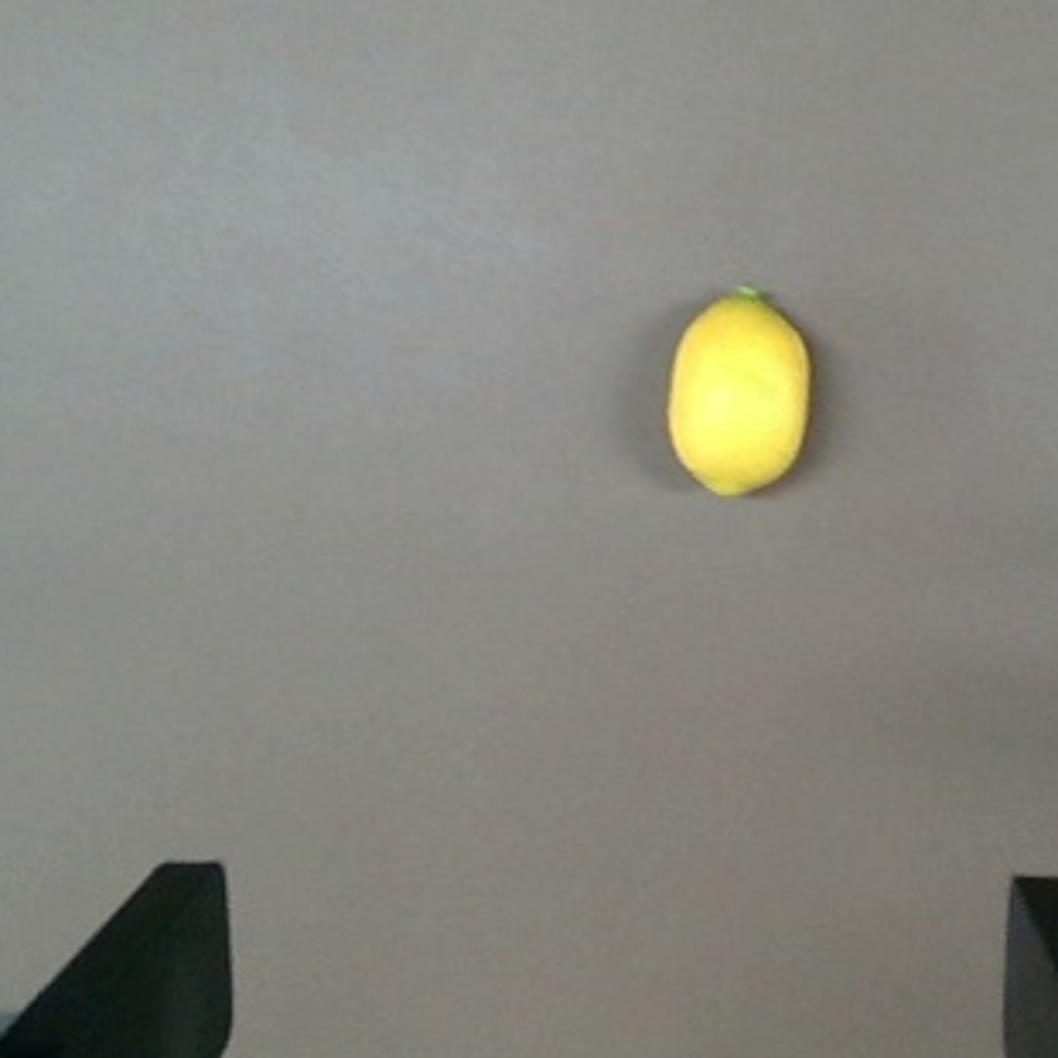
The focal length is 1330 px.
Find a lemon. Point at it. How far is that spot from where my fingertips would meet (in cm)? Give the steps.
Where the fingertips would meet: pixel (620, 941), depth ≈ 16.4 cm
Lemon: pixel (742, 373), depth ≈ 56.9 cm
Forward = object depth − fingertip depth = 56.9 − 16.4 = 40.5 cm
Right of the fingertips ≈ 2.7 cm
Down from the fingertips ≈ -9.1 cm
Distance = √(forward² + right² + down²) = √(40.5² + 2.7² + (-9.1)²) = 41.6 cm
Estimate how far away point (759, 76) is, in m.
0.62
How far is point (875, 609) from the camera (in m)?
0.63
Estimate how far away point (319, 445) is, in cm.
63.3
